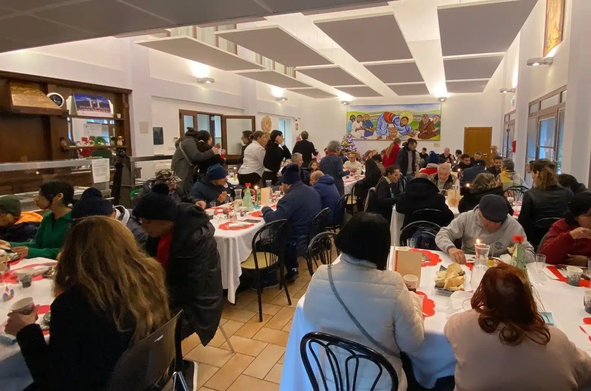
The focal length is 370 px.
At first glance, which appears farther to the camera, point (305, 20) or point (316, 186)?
point (305, 20)

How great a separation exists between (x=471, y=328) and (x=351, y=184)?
19.9 feet

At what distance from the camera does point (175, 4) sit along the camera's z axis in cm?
303

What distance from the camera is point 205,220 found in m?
2.22

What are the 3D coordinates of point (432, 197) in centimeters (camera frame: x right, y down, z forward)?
(134, 1, 363)

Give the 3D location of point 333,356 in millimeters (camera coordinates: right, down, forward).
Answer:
(151, 633, 1458)

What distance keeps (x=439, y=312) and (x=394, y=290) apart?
482 millimetres

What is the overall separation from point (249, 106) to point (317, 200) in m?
7.69

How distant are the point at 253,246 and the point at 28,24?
295 cm

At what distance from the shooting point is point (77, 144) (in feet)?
20.3

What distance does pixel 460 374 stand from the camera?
54.2 inches

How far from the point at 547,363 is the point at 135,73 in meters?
7.78

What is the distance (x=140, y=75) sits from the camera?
7367mm

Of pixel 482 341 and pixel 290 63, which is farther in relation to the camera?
pixel 290 63

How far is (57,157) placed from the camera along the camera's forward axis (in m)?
5.85

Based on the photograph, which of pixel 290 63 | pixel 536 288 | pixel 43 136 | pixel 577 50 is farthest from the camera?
pixel 290 63

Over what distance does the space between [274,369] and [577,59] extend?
15.9 ft

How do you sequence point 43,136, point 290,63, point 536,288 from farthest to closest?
point 290,63 > point 43,136 > point 536,288

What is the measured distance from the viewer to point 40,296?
200 cm

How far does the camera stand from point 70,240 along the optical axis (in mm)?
1438

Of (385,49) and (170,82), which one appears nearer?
(385,49)

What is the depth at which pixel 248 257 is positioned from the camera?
11.7ft

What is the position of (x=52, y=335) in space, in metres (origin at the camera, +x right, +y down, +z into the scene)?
(-0.85, 0.49, 1.30)
